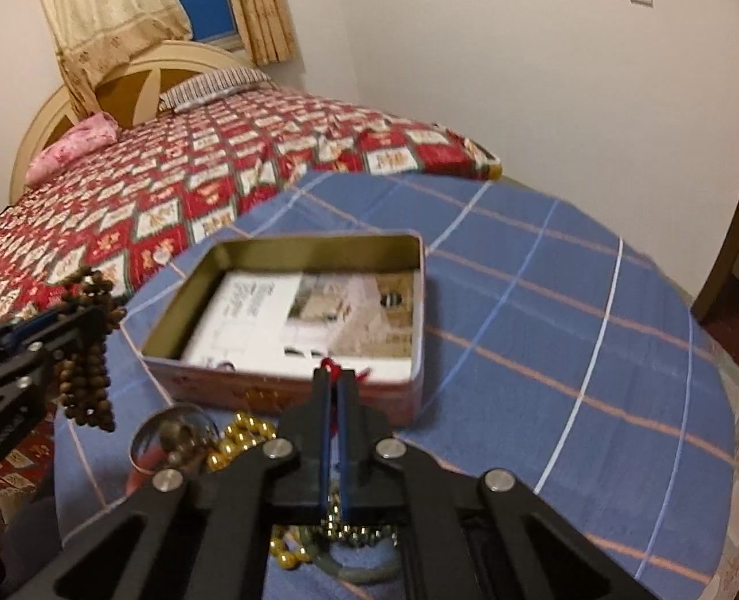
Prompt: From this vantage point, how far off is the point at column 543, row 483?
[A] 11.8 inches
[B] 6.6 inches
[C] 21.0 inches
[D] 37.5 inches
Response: [B]

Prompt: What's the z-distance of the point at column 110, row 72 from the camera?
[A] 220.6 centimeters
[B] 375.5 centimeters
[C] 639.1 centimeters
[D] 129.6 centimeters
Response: [D]

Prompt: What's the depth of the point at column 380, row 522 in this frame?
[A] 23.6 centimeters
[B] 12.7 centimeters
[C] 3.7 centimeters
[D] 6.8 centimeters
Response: [D]

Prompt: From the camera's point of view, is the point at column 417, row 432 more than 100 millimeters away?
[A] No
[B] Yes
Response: [B]

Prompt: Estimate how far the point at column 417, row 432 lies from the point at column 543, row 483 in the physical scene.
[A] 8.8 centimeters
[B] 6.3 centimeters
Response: [A]

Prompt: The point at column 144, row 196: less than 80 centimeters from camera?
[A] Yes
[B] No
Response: [A]

